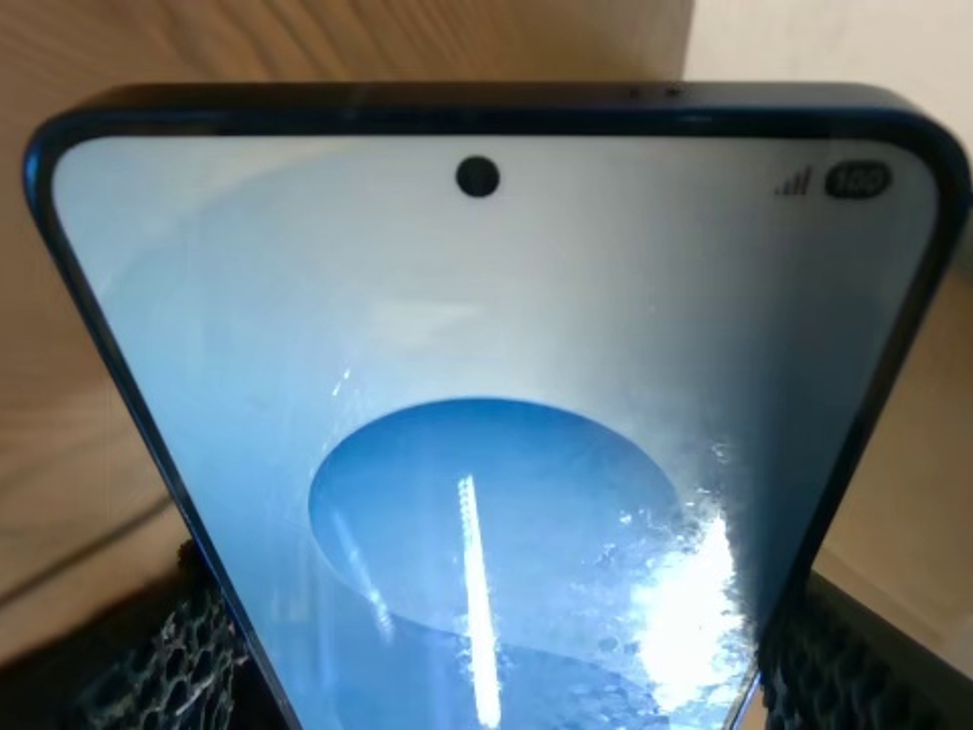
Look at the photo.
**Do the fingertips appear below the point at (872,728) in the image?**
No.

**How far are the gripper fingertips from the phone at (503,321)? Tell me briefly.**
Distance from the claw tips to the phone at (503,321) is estimated at 0.052 m.

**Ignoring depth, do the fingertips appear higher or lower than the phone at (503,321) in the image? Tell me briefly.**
The fingertips are lower in the image.

